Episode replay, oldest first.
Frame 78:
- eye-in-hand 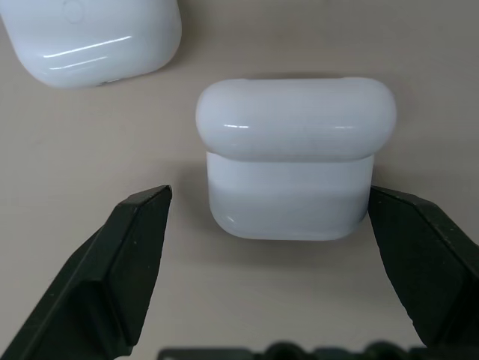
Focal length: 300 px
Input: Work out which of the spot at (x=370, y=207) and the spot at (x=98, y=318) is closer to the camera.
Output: spot at (x=98, y=318)
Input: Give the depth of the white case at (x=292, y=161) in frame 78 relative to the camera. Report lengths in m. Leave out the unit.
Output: 0.081
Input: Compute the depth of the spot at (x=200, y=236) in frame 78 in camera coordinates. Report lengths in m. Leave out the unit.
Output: 0.103
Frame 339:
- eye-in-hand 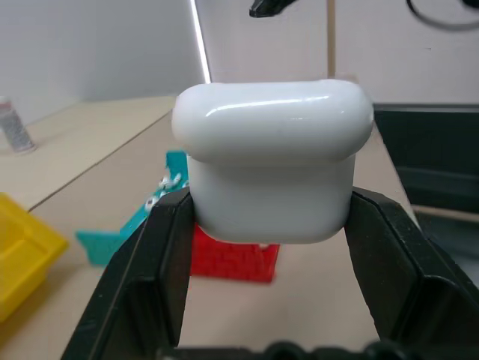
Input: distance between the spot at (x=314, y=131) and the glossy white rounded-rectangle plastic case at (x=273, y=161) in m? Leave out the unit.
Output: 0.012
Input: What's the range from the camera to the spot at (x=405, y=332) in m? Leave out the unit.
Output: 0.064
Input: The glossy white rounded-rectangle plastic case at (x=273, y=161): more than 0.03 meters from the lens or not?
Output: yes
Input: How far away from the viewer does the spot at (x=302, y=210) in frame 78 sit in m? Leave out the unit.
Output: 0.087
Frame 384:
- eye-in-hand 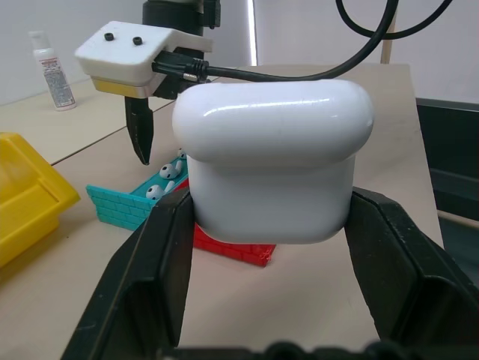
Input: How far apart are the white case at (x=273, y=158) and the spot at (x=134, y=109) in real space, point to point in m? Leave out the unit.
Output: 0.206
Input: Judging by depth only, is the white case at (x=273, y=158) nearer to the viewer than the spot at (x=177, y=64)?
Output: yes
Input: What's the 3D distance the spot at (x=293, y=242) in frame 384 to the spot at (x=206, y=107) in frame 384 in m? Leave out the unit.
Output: 0.049
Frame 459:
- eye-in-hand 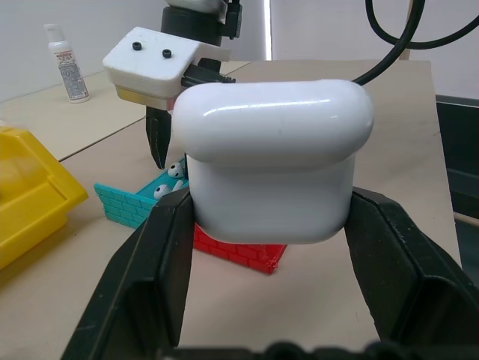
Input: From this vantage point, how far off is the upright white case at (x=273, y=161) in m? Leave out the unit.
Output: 0.074
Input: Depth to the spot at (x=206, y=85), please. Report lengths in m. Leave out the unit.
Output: 0.076
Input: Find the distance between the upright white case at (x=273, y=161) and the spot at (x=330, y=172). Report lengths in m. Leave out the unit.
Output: 0.018
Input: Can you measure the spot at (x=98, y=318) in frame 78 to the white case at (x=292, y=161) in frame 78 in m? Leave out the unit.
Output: 0.059
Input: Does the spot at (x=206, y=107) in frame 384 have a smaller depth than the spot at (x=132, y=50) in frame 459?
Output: yes
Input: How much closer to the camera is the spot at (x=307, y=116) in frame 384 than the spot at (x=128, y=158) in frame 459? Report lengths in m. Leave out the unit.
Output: 0.248
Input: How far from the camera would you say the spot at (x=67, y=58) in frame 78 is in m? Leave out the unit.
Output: 0.080
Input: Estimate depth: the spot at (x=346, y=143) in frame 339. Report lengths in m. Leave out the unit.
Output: 0.070
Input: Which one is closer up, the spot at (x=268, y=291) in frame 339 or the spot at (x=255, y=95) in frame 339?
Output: spot at (x=255, y=95) in frame 339
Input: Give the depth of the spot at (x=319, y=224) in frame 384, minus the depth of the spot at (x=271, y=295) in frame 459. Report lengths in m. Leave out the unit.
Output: -0.071
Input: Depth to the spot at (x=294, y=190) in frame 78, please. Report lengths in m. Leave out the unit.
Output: 0.084
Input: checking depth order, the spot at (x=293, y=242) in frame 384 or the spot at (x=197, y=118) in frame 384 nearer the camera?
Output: spot at (x=197, y=118) in frame 384
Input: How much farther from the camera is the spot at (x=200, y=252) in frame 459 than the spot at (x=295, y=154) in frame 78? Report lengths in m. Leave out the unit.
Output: 0.113
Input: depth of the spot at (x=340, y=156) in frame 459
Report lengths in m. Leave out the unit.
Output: 0.072
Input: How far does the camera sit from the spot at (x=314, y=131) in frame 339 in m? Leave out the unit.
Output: 0.069
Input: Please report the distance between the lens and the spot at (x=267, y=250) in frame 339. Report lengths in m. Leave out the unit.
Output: 0.191
